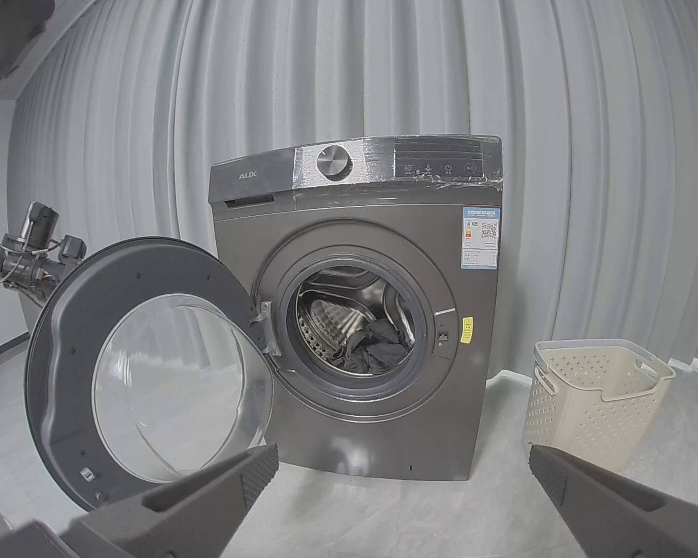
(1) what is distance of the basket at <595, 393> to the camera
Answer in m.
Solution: 0.40 metres.
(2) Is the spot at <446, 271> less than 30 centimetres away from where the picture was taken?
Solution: Nope.
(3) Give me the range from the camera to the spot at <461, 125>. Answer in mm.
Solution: 867 millimetres.
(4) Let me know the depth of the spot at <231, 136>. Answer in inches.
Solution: 43 inches.
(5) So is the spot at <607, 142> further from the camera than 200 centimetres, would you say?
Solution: Nope.
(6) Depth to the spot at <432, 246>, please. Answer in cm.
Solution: 47 centimetres.
